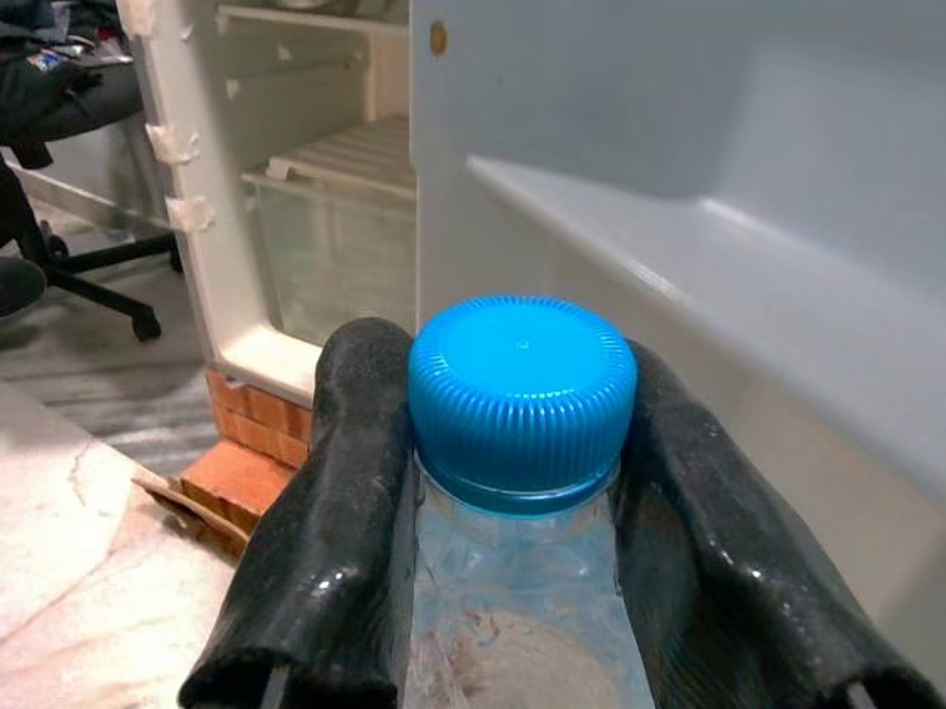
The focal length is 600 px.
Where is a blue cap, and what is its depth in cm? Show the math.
Position in the image: (521, 378)
Edges: (410, 406), (633, 406)
Span in pixels = 633 − 410 = 223 px
Actual span ≈ 2.7 cm
Distance from the camera = focal length × actual span / span in pixels = 600 × 2.7 / 223 = 7.3 cm
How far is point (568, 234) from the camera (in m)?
0.237
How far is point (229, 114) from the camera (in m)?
0.681
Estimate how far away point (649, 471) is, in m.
0.068
